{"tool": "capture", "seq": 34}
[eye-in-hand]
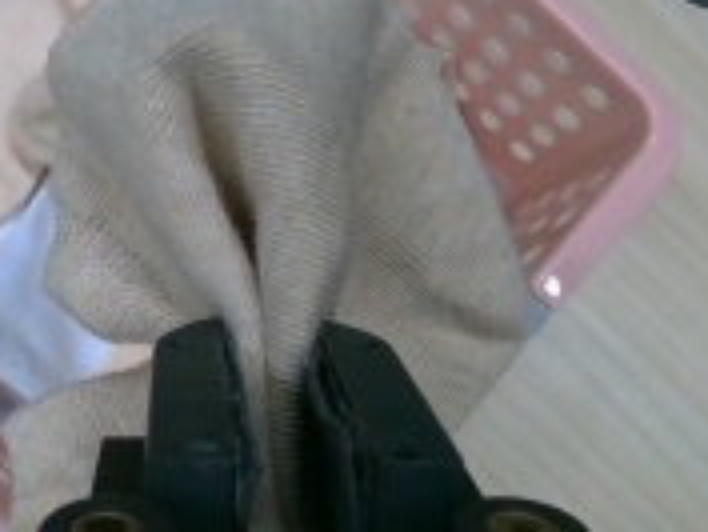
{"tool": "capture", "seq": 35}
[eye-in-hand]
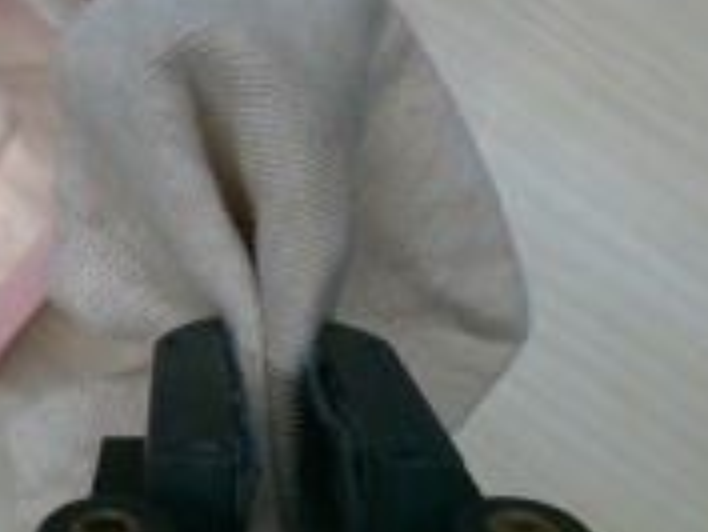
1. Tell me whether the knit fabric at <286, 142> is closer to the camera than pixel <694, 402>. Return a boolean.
True
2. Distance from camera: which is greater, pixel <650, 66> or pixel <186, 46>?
Pixel <650, 66>.
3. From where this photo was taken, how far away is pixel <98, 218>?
10.7 centimetres.
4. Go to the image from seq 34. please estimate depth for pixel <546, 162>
30.8 centimetres.
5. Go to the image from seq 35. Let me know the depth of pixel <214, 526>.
7.3 centimetres.
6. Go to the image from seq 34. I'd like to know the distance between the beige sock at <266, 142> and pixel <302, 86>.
0.8 centimetres.
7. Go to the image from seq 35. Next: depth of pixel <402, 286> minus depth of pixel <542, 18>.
-20.2 centimetres.
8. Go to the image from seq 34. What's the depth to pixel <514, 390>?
32.5 centimetres.
